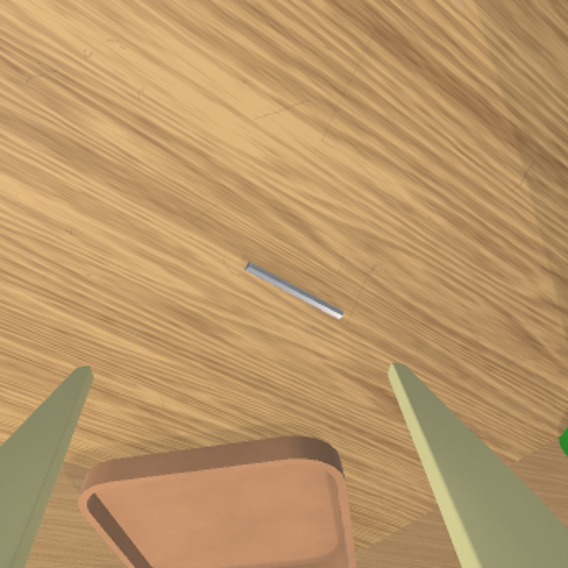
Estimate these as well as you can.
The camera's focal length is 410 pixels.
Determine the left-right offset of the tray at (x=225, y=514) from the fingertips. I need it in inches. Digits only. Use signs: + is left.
+0.5

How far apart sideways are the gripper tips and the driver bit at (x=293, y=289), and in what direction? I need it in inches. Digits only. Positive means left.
-1.1

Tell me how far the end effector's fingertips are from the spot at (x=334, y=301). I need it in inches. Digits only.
4.8

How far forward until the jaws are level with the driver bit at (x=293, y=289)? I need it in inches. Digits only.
3.7

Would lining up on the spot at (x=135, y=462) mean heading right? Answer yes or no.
No.

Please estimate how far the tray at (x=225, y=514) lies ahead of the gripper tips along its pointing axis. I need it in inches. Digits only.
3.5

